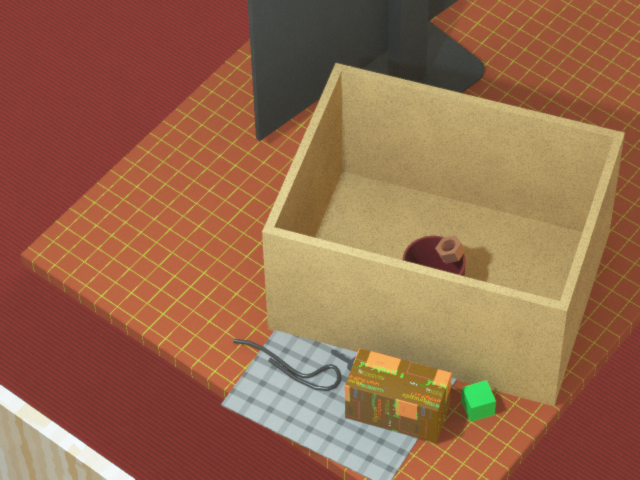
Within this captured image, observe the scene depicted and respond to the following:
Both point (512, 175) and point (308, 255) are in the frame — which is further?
point (512, 175)

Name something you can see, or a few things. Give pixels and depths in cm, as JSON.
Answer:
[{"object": "block", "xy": [478, 401], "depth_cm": 283.2}]

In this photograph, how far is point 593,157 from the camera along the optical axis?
9.513 ft

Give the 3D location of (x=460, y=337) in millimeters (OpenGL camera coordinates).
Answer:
(182, -126, -2811)

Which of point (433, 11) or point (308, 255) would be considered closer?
point (308, 255)

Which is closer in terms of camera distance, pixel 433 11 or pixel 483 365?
pixel 483 365

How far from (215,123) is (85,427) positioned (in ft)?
3.25

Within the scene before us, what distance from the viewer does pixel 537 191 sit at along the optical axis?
3.00 m

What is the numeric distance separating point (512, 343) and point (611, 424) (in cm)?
122.1

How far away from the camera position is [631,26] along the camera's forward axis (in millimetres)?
3265

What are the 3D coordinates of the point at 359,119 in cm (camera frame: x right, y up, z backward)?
(5.4, 16.6, -299.8)

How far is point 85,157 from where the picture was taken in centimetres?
434.4

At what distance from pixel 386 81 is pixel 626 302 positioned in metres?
0.45

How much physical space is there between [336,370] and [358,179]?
32.9 cm

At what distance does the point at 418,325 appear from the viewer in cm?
282.1

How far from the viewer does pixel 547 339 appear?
9.025 ft

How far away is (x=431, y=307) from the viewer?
2.78 metres

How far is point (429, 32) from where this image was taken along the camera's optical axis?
3.25 metres
